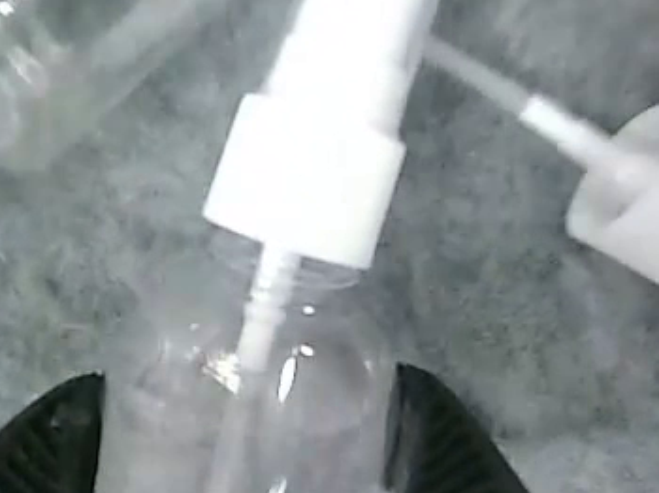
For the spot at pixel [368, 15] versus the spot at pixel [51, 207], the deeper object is the spot at pixel [51, 207].
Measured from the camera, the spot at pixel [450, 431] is 0.120 metres away.
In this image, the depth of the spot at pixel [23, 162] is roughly 0.134 metres.
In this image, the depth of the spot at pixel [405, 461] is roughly 0.120 metres.
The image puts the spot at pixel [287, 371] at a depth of 0.127 metres.
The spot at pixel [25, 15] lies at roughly 0.126 metres from the camera.
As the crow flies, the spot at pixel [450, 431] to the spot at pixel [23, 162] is 0.078 metres.
